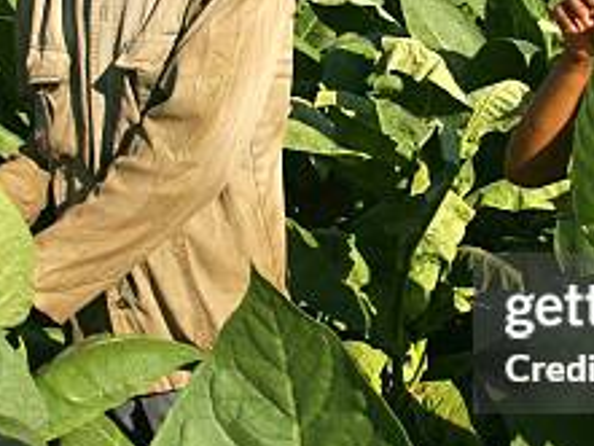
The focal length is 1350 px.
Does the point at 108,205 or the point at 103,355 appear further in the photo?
the point at 108,205

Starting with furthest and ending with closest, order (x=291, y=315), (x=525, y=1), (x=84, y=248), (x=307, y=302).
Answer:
(x=525, y=1) → (x=307, y=302) → (x=84, y=248) → (x=291, y=315)

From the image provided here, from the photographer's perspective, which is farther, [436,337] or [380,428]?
[436,337]

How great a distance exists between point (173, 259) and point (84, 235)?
1.08ft

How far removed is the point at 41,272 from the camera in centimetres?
219

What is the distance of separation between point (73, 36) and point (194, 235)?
0.45 m

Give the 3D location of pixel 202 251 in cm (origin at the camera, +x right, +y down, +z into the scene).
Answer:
(-17, 5, 252)

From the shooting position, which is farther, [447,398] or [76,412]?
[447,398]

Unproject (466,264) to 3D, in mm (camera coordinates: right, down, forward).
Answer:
(389, 95, 3106)

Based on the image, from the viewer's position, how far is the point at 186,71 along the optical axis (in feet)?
7.37

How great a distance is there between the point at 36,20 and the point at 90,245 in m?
0.62

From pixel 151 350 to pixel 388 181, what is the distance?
5.46 ft

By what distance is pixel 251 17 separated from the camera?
2299mm

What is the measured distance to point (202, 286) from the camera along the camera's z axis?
2545 mm

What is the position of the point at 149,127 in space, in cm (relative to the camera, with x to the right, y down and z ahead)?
(-24, -16, 224)

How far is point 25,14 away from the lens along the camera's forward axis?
8.85 ft

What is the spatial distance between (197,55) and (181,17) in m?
0.17

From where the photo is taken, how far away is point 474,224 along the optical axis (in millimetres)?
3401

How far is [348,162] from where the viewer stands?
3303mm

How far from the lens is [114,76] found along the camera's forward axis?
2473 millimetres

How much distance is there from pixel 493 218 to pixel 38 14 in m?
1.29

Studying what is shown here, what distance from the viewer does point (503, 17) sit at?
4.29 metres

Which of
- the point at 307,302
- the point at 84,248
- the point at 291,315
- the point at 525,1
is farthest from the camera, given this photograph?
the point at 525,1
